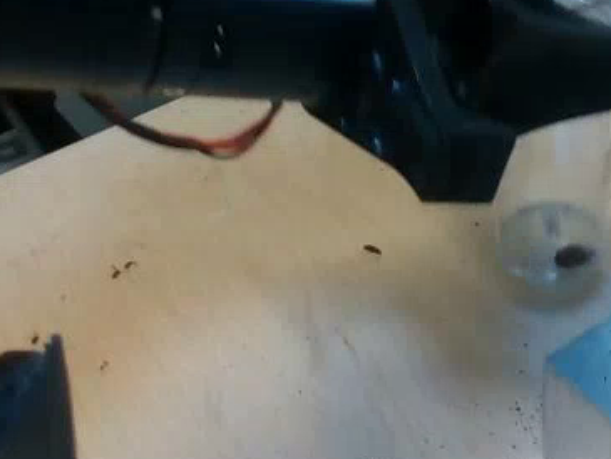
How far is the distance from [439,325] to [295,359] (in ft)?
0.185

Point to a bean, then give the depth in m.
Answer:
(568, 255), 0.348 m

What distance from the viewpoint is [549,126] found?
0.287 metres

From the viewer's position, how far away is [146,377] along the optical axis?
39.8 centimetres

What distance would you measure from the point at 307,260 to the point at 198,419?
86mm

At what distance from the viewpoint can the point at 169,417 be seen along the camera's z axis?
38.2 cm

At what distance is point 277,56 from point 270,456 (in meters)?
0.163

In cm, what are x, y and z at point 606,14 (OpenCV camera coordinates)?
(8.7, -6.2, 28.9)

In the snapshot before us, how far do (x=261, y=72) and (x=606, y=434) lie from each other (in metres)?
0.145

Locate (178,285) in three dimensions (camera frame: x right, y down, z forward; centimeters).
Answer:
(-5.3, 2.3, 43.3)

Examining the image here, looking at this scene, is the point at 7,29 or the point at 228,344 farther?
the point at 228,344

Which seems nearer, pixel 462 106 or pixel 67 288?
pixel 462 106

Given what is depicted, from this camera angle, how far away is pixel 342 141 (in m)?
0.487

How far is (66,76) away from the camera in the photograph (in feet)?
0.781

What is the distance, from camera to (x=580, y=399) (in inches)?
11.88

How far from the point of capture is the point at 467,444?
1.154 feet

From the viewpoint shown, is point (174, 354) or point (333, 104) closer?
point (333, 104)

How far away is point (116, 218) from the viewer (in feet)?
1.543

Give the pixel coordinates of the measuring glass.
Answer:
(578, 171)
